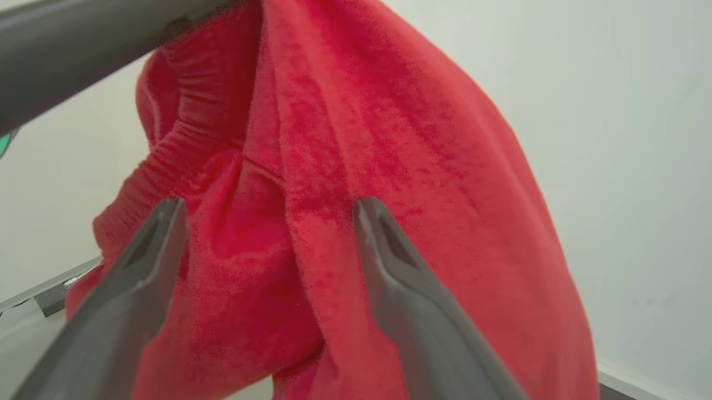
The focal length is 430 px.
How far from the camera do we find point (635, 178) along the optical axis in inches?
21.80

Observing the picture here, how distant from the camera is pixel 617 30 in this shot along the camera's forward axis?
1.674 ft

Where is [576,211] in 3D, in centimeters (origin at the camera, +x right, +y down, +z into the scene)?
(28.6, 1.5, 60.8)

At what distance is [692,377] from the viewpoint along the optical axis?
0.59 meters

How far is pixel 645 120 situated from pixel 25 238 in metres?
0.91

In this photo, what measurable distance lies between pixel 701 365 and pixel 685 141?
29.0 cm

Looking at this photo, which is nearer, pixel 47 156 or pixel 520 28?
pixel 520 28

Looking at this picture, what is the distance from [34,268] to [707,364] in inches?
39.81

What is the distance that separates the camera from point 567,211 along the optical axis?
61.4 centimetres

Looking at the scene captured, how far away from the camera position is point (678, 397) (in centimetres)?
61.5

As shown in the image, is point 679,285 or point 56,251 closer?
point 679,285

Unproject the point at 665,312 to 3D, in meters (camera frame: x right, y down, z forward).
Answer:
(0.384, 0.141, 0.587)

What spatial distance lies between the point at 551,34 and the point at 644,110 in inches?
5.29

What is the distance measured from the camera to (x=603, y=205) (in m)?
0.58

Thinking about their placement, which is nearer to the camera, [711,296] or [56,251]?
[711,296]

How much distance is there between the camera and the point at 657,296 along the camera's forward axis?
586 mm

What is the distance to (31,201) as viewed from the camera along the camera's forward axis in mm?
652

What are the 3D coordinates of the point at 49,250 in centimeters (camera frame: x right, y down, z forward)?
(-55.2, 9.1, 69.7)

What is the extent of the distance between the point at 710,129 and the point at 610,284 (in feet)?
0.74

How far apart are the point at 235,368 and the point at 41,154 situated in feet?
2.37

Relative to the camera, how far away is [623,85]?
52.6 centimetres
